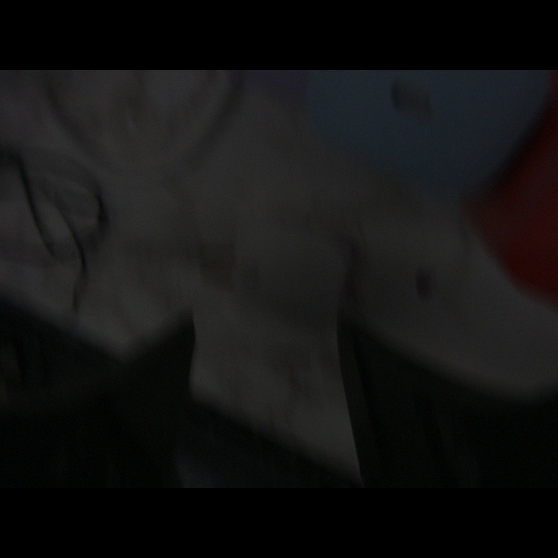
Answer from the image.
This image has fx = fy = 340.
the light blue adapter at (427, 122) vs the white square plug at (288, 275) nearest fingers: the white square plug
